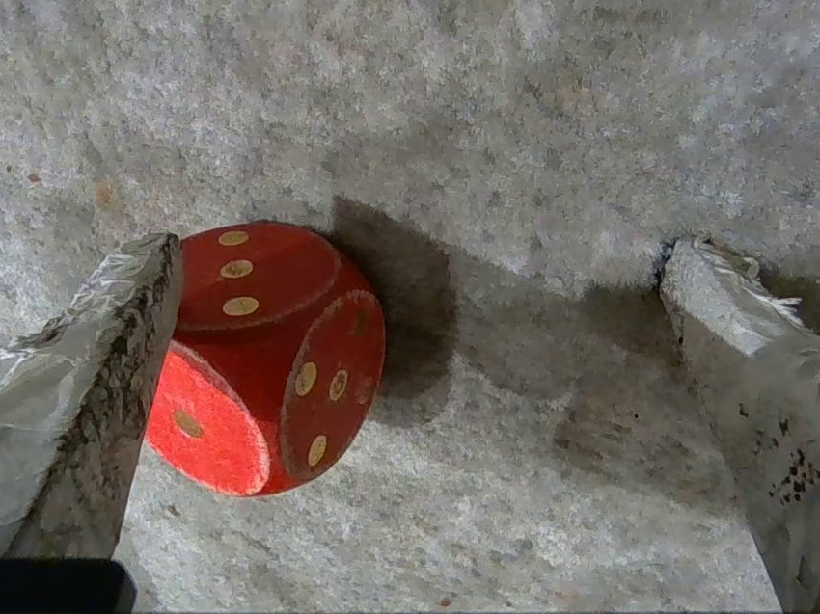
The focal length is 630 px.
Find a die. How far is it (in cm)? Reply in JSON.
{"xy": [262, 356], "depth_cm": 12.2}
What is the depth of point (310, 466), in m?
0.138
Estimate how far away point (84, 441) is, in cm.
7.9
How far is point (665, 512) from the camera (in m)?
0.150
